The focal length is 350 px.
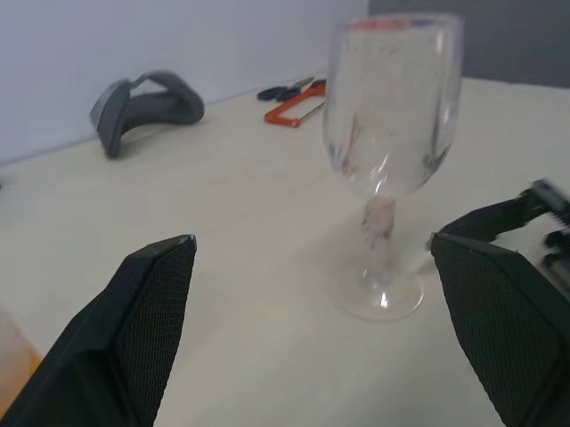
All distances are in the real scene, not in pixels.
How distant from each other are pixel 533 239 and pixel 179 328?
0.943ft

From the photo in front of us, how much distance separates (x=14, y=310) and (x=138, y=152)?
29.4cm

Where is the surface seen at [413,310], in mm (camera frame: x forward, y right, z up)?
(232, 84, -62)

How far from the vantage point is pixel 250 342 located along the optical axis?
221mm

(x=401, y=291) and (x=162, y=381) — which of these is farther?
(x=401, y=291)

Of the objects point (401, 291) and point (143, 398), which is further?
point (401, 291)

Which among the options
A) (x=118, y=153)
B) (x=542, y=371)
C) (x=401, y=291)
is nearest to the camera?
(x=542, y=371)

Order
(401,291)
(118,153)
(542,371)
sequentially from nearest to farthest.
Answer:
1. (542,371)
2. (401,291)
3. (118,153)

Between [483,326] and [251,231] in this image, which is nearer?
[483,326]

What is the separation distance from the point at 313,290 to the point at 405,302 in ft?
0.21

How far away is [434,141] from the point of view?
165 mm

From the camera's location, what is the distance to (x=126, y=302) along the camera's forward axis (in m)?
0.06

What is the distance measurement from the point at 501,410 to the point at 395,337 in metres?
0.15

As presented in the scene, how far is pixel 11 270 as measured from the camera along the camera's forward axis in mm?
304

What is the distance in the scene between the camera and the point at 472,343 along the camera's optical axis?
8.1 centimetres

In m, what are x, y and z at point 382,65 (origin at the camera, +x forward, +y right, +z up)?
(0.145, 0.039, 0.063)

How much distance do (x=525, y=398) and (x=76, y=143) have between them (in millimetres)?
647

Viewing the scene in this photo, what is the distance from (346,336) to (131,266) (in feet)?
0.57

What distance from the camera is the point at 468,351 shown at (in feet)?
0.27

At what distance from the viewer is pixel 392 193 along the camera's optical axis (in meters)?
0.18

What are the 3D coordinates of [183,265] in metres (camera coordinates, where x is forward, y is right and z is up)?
(0.091, -0.027, -0.013)

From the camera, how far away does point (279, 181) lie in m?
0.40

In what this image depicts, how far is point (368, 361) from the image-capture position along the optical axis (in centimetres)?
20.4
